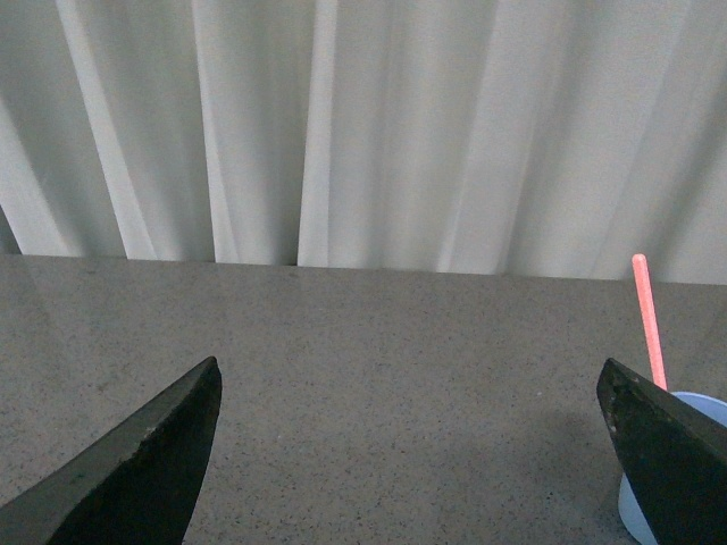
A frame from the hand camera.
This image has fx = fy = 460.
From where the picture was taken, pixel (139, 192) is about 0.587m away.
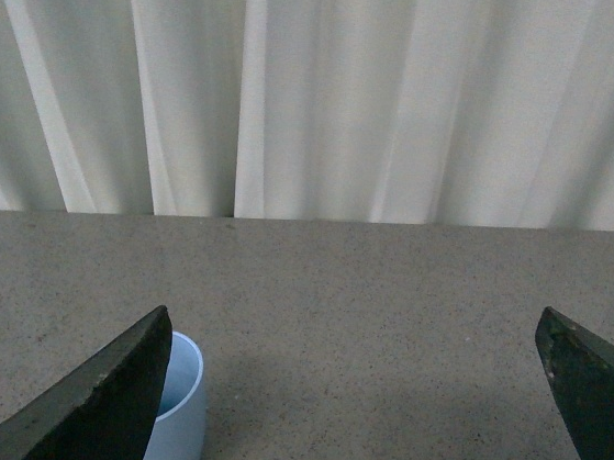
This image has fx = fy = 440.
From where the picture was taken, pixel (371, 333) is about 0.466m away.
